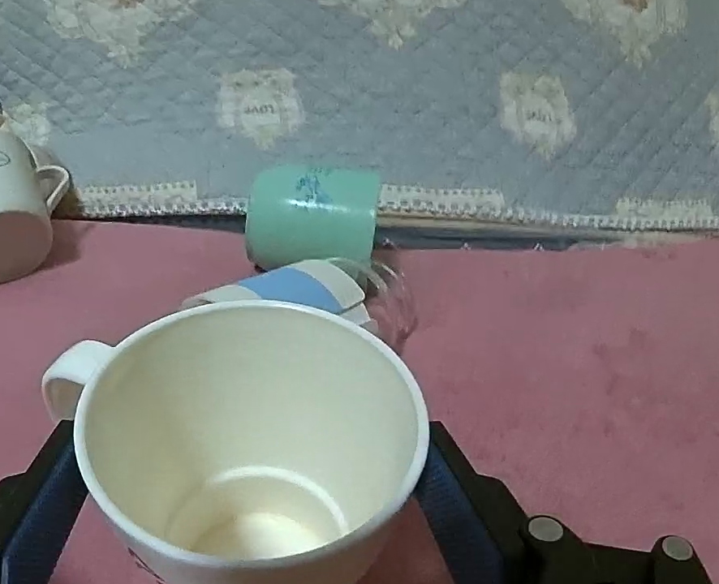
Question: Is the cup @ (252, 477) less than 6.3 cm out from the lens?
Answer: Nope.

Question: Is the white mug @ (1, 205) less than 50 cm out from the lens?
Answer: Yep.

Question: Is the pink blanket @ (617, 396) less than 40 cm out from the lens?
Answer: Yep.

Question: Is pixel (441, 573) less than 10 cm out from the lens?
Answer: Nope.

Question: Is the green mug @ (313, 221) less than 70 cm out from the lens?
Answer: Yep.

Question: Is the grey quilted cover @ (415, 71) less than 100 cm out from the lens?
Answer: Yep.

